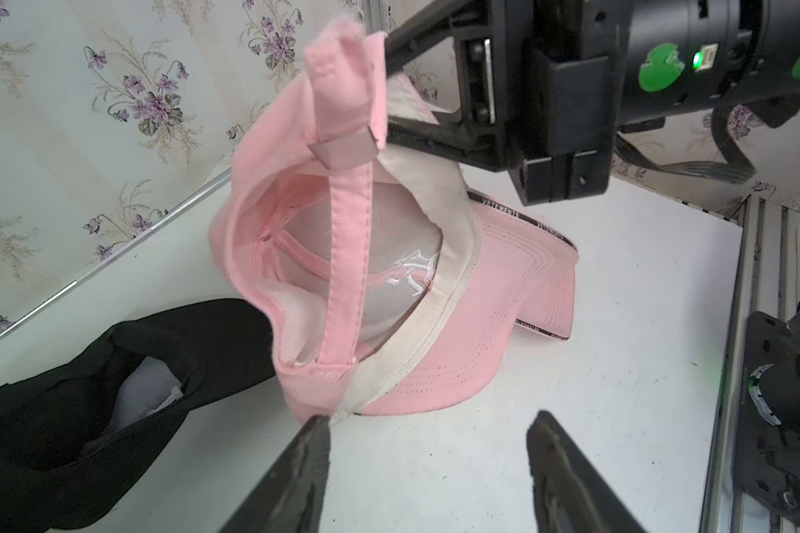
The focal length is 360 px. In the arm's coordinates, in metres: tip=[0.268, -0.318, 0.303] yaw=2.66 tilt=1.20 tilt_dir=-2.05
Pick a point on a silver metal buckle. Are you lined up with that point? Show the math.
Silver metal buckle: pixel (344, 150)
Where the gripper would land, going straight down: (431, 526)
Gap right in the picture ≈ -0.026 m
Gap up in the picture ≈ 0.063 m
Picture right, in the arm's axes = (cos(yaw), sin(yaw)) = (cos(2.66), sin(2.66)) = (-0.886, 0.463)
Picture up, in the arm's axes = (-sin(yaw), cos(yaw)) = (-0.463, -0.886)
Move = gap right × picture right + gap up × picture up = -0.026 × (-0.886, 0.463) + 0.063 × (-0.463, -0.886) = (-0.006, -0.068) m
New position = tip + move = (0.268, -0.318) + (-0.006, -0.068) = (0.262, -0.386) m
Length of the move = √((-0.006)² + (-0.068)²) = 0.068 m
Lined up (within 0.02 m)? 0.068 ≥ 0.02, so no
